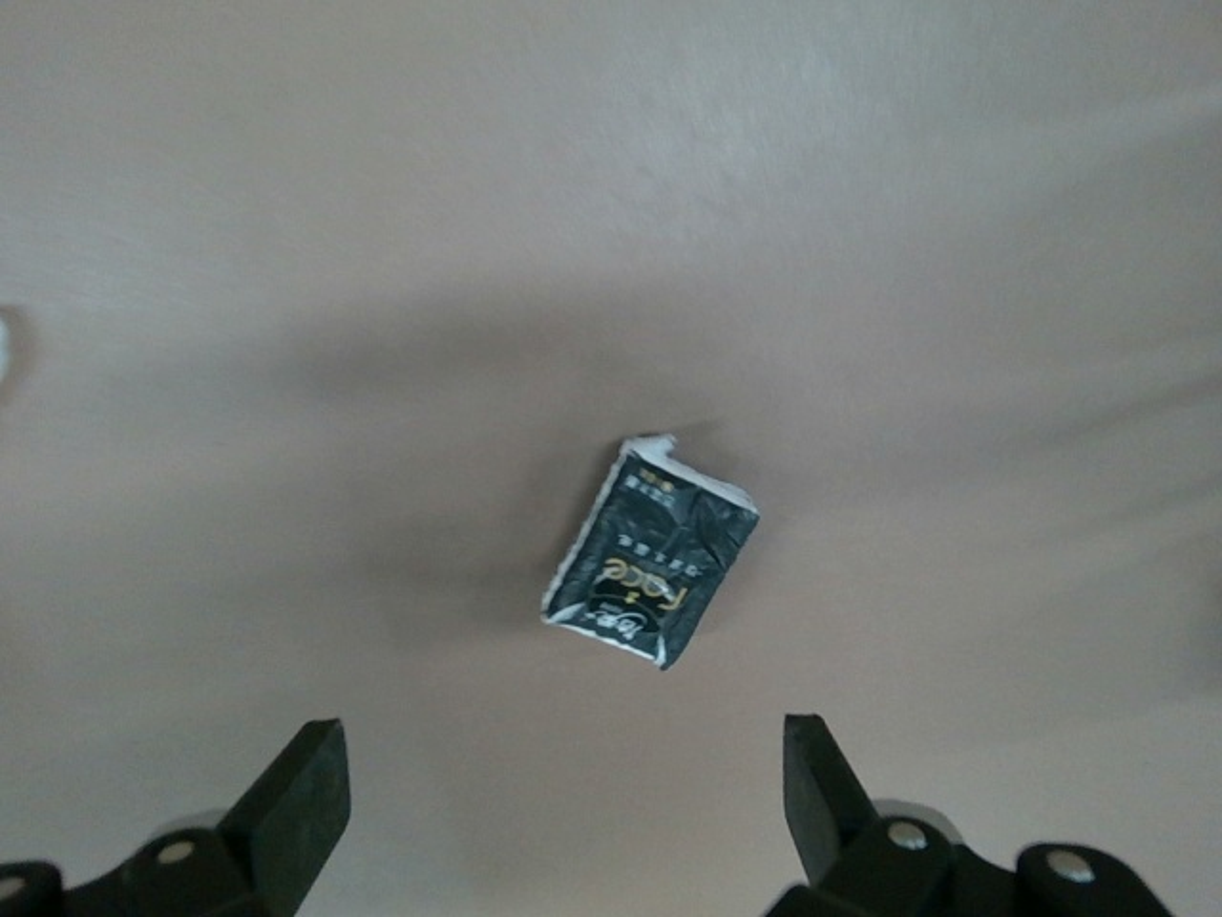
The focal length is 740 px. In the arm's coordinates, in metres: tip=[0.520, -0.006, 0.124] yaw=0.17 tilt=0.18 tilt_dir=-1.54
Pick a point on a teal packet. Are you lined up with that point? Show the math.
Teal packet: pixel (669, 526)
Going straight down, the gripper lands at: (590, 539)
Offset right in the image ≈ 0.028 m
Offset up in the image ≈ 0.005 m
Image right, in the arm's axes = (cos(yaw), sin(yaw)) = (cos(0.17), sin(0.17)) = (0.986, 0.169)
Image up, in the arm's axes = (-sin(yaw), cos(yaw)) = (-0.169, 0.986)
Move = offset right × image right + offset up × image up = 0.028 × (0.986, 0.169) + 0.005 × (-0.169, 0.986) = (0.027, 0.010) m
New position = tip + move = (0.520, -0.006) + (0.027, 0.010) = (0.547, 0.004) m
Distance to move = √(0.027² + 0.010²) = 0.029 m
Lined up (within 0.02 m)? 0.029 ≥ 0.02, so no
